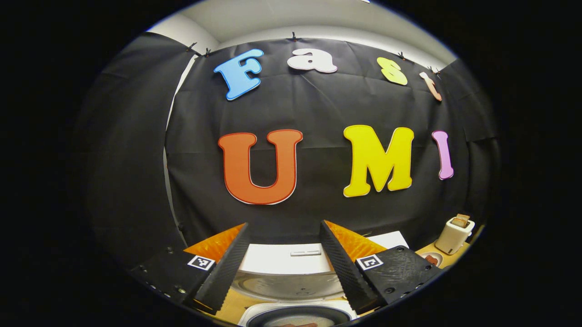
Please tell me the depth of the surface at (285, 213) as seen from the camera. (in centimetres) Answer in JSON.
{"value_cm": 48.0}
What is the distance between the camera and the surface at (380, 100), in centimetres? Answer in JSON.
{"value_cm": 45.9}
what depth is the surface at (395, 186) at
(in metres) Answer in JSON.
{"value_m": 0.467}
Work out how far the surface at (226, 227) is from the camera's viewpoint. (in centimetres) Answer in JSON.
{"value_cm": 47.7}
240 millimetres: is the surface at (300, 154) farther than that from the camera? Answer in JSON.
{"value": true}
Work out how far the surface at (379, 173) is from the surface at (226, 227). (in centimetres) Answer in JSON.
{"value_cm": 62.7}
